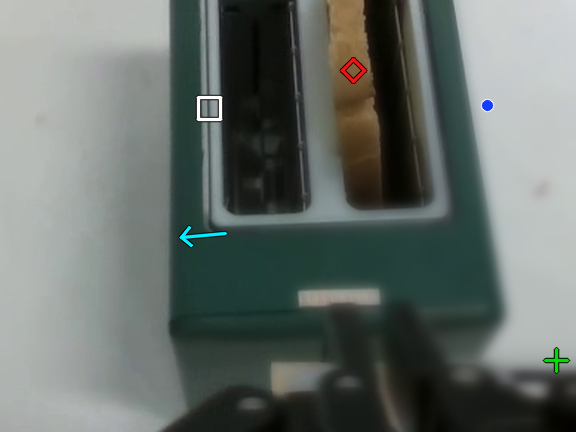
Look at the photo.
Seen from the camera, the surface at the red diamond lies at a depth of 340 mm.
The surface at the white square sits 379 mm from the camera.
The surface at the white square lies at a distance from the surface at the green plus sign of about 241 mm.
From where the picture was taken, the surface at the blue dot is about 568 mm away.
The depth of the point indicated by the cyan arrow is 348 mm.
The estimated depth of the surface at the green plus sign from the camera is 490 mm.
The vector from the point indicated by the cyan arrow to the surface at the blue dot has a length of 285 mm.
